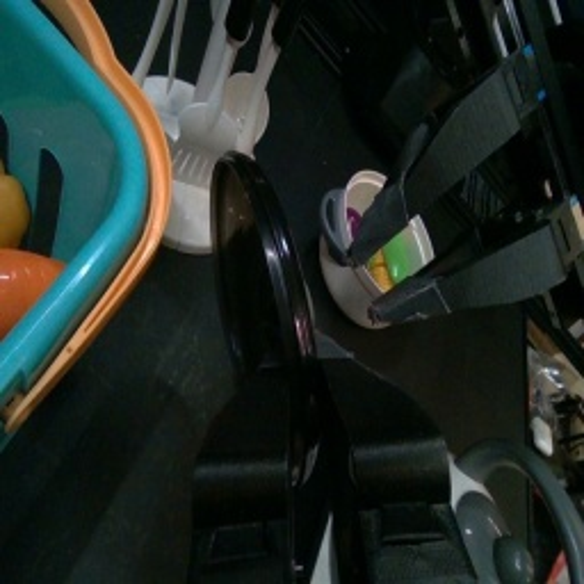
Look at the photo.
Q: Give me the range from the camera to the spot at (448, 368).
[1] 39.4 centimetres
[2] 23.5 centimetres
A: 1
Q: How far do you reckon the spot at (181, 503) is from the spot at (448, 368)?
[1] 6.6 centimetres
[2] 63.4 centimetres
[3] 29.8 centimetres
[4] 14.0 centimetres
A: 3
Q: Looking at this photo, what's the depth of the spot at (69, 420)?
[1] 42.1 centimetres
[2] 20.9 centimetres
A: 2
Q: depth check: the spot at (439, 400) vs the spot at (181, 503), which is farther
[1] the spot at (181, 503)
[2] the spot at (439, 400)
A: 2
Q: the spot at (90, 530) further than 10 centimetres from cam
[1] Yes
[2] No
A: 1
